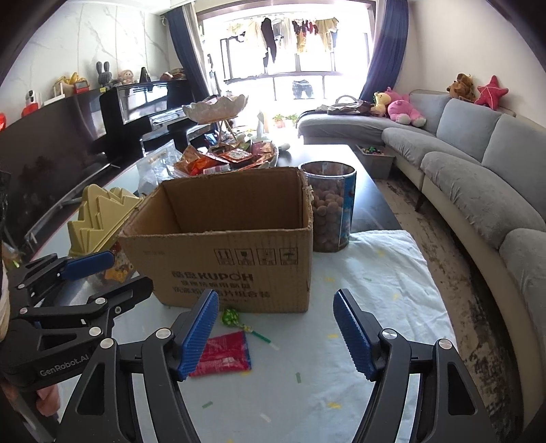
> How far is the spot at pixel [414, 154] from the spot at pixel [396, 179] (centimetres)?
48.3 cm
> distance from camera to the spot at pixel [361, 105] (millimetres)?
1710 mm
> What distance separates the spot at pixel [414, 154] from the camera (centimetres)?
101.5 cm
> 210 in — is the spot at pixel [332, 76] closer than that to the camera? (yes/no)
yes
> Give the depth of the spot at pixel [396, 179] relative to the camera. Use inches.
58.2 in
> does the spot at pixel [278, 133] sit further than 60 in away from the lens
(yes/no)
yes
